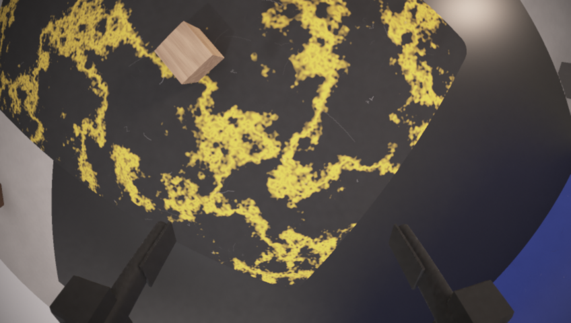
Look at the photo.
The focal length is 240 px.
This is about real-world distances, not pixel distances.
Q: Please determine how far apart the spot at column 516, row 64 and the spot at column 241, row 100 are.
A: About 35.6 centimeters.
Q: Please determine how far apart the block at column 188, row 54 and the spot at column 116, row 147 are.
A: About 15.1 centimeters.
Q: Please determine how far apart the spot at column 184, row 233 and the spot at column 66, row 15 are.
A: About 31.8 centimeters.
Q: Please determine how far apart the spot at column 336, row 116 and the spot at column 103, row 158 are.
A: About 27.0 centimeters.
